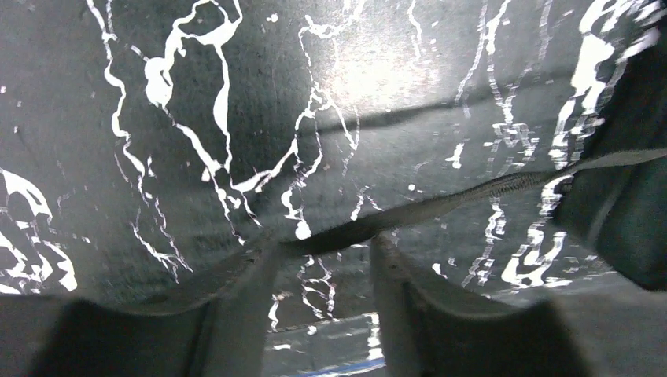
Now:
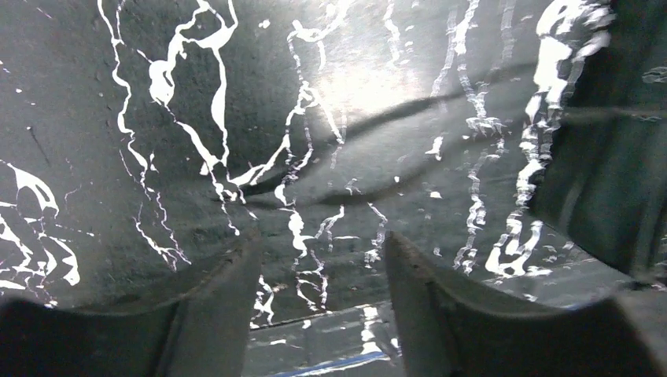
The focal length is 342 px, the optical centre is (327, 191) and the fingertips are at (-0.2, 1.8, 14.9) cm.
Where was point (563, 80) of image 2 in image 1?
[602, 83]
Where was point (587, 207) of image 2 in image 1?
[619, 218]
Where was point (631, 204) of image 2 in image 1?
out of view
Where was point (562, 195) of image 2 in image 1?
[592, 205]
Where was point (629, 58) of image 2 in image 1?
out of view
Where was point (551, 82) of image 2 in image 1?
[589, 84]
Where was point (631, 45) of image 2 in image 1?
out of view
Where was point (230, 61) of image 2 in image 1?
[234, 59]
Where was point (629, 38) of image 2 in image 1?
out of view
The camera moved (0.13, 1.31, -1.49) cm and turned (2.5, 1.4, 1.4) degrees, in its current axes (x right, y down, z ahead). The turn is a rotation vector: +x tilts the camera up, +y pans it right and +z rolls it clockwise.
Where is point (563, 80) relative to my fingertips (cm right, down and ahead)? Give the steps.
In image 1: (602, 83)
Lens distortion: small
With the camera's turn undone = (602, 83) rotated by (-2.5, -1.4, -1.4) degrees = (583, 95)
Parallax in x = 583 − 563 = 20 px
Pixels from centre = 583 − 327 = 256 px
Depth = (focal length × move right − pixels from centre × move ahead) / parallax = (342 × 0.13 − 256 × (-1.49)) / 20 = (44.46 − (-381.44)) / 20 = 425.9 / 20 = 21.3 cm
Right of the camera ≈ 15.0 cm
Down from the camera ≈ -7.1 cm
Offset = (right, down, depth) − fingertips = (15.0, -7.1, 21.3) − (-0.2, 1.8, 14.9) = (15.2, -8.9, 6.4) cm
Would closing now pinch that exact spot? no
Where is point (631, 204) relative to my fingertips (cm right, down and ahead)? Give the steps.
In image 1: out of view, so can't triangulate
Depth by eye ≈ 19.9 cm
Right of the camera ≈ 18.1 cm
Down from the camera ≈ 0.8 cm
Offset = (right, down, depth) − fingertips = (18.1, 0.8, 19.9) − (-0.2, 1.8, 14.9) = (18.3, -1.0, 5.0) cm
Would closing now pinch that exact spot? no
